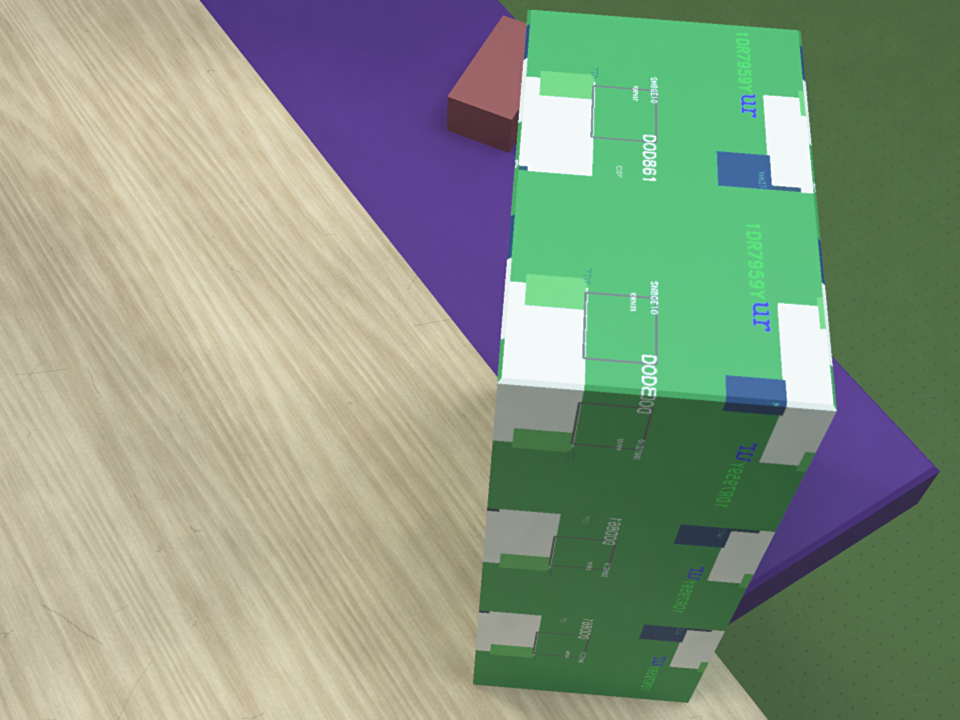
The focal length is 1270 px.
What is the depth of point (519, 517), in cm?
27.3
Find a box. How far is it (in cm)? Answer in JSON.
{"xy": [649, 350], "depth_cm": 23.4}
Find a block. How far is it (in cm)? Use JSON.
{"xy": [491, 89], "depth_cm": 47.5}
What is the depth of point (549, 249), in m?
0.25
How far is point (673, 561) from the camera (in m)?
0.29
